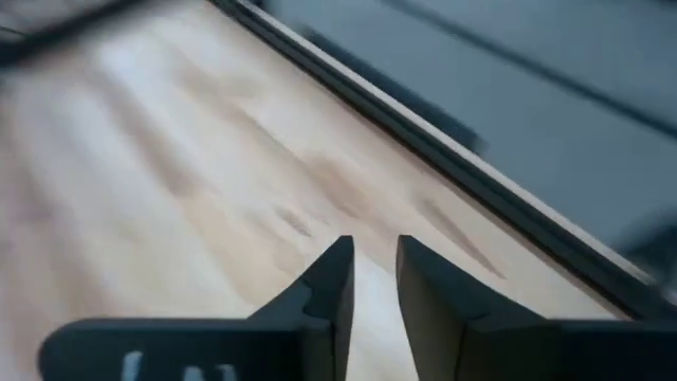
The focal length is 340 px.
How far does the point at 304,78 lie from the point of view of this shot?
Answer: 43.5 centimeters
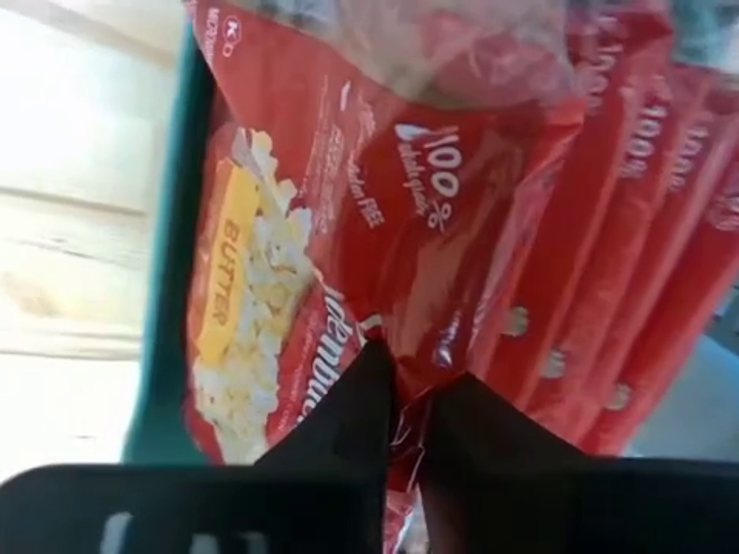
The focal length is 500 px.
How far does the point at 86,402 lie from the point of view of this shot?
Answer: 21.6 centimeters
